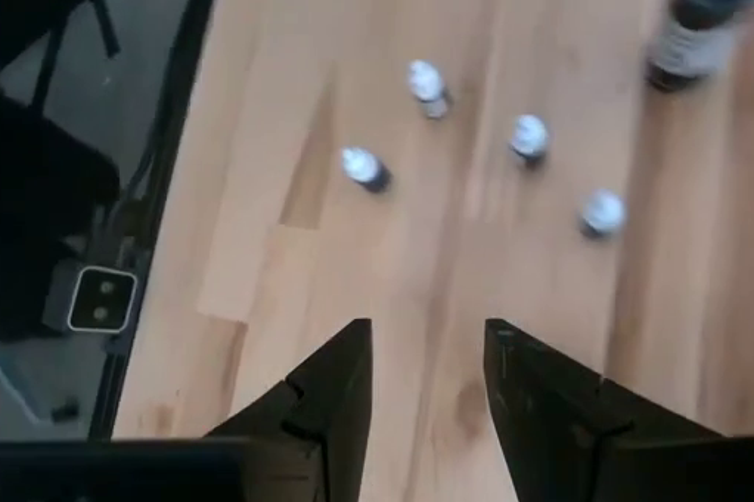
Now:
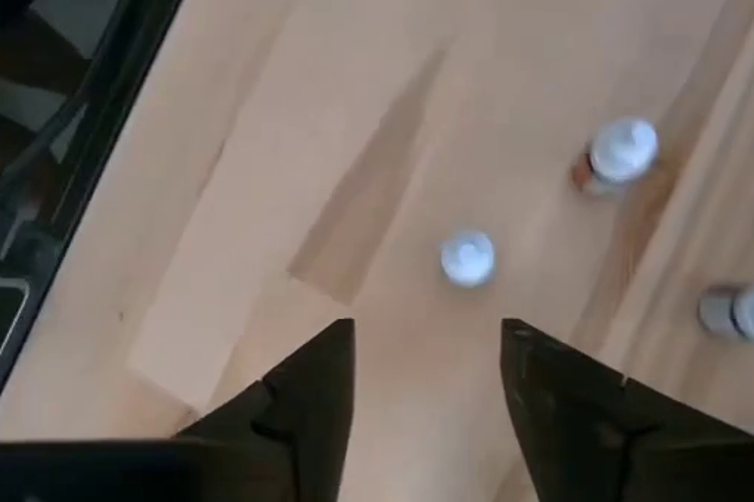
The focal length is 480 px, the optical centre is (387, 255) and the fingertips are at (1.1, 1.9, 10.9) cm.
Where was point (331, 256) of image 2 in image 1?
[301, 205]
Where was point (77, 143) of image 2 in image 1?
[152, 182]
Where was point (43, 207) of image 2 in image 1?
[136, 231]
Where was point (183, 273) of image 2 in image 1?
[221, 244]
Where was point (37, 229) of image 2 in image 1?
[135, 245]
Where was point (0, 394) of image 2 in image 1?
[130, 353]
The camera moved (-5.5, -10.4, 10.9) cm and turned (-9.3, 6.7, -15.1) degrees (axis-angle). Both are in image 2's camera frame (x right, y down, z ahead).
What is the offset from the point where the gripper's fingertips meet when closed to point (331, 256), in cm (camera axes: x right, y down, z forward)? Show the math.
Match in image 1: (301, 205)
Lens distortion: small
Corrected for the turn = (301, 205) rotated by (9.3, -6.7, 15.1) degrees = (266, 92)
Parallax in y = 92 - 256 = -164 px
Pixels from centre = 92 - 255 = -163 px
Depth = (focal length · move down - pixels from centre · move ahead) / parallax = (480 · (-10.4) - (-163) · 10.9) / (-164) = (-4992 - (-1776.7)) / (-164) = -3215.3 / (-164) = 19.6 cm
Right of the camera = (x - centre x) · depth / focal length = (331 - 387) · 19.6 / 480 = -2.3 cm
Down from the camera = (y - centre y) · depth / focal length = (256 - 255) · 19.6 / 480 = 0.0 cm
From the fingertips = (right, down, depth) - fingertips = (-2.3, 0.0, 19.6) - (1.1, 1.9, 10.9) = (-3.4, -1.9, 8.7) cm
Between the fingers? no
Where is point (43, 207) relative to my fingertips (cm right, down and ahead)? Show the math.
Match in image 1: (136, 231)
Lens distortion: small
Corrected for the turn = (136, 231) rotated by (9.3, -6.7, 15.1) degrees = (77, 67)
Parallax in y = 67 - 207 = -140 px
Pixels from centre = 67 - 255 = -188 px
Depth = (focal length · move down - pixels from centre · move ahead) / parallax = (480 · (-10.4) - (-188) · 10.9) / (-140) = (-4992 - (-2049.2)) / (-140) = -2942.8 / (-140) = 21.0 cm
Right of the camera = (x - centre x) · depth / focal length = (43 - 387) · 21.0 / 480 = -15.1 cm
Down from the camera = (y - centre y) · depth / focal length = (207 - 255) · 21.0 / 480 = -2.1 cm
From the fingertips = (right, down, depth) - fingertips = (-15.1, -2.1, 21.0) - (1.1, 1.9, 10.9) = (-16.2, -4.0, 10.1) cm
Between the fingers? no
